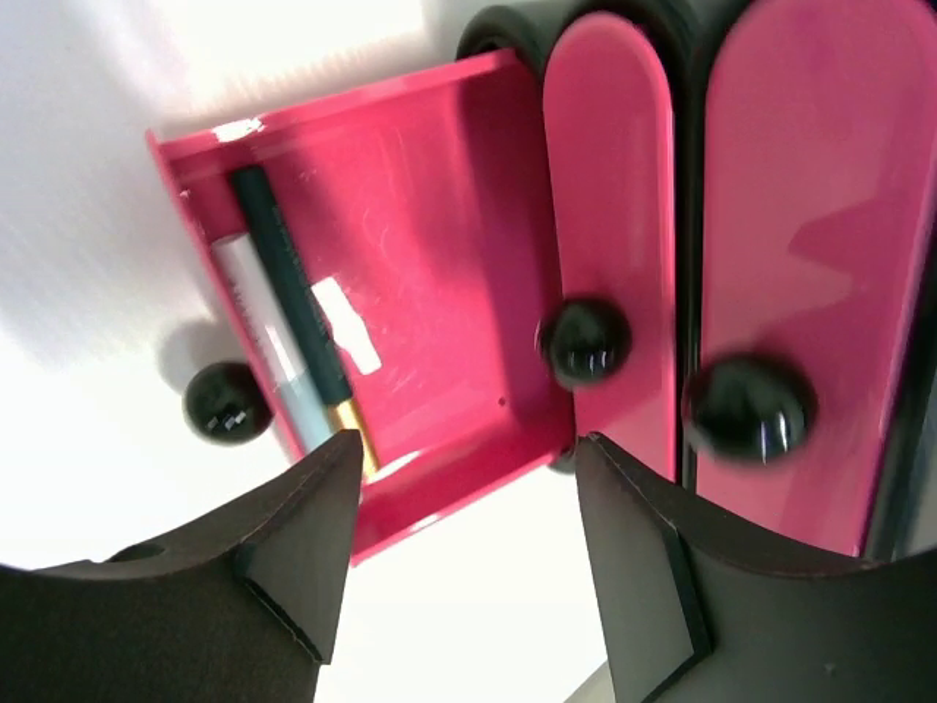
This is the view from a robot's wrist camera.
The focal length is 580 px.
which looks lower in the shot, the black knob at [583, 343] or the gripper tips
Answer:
The gripper tips.
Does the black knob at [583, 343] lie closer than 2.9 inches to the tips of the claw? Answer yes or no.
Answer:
Yes.
